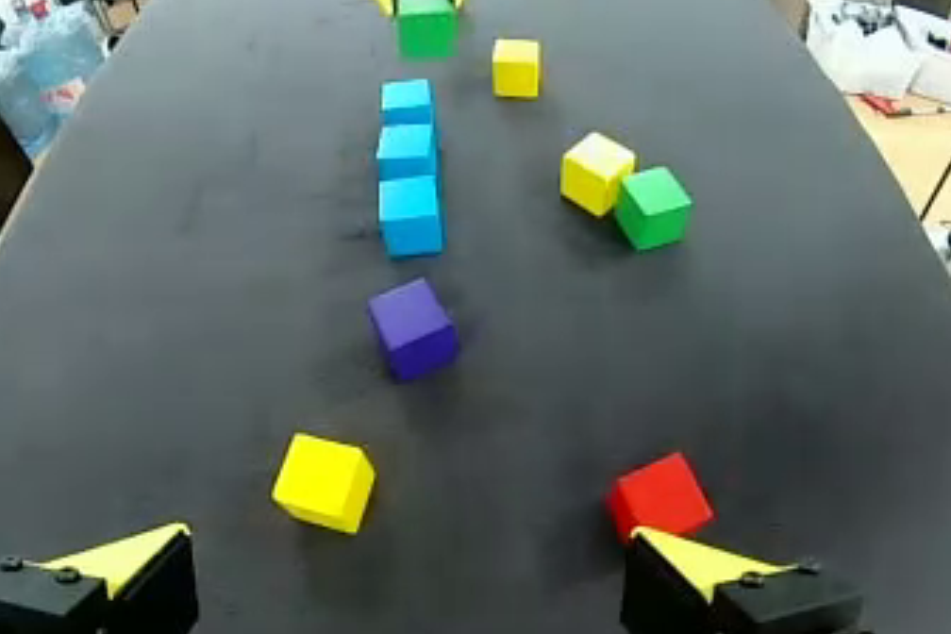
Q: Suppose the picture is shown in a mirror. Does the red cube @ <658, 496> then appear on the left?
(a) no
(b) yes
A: (b)
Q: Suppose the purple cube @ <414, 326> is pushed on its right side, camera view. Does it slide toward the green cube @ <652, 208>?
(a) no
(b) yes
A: (a)
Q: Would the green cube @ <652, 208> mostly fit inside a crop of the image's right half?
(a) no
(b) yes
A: (b)
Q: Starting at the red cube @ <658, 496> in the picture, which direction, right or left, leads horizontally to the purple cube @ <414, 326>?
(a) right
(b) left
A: (b)
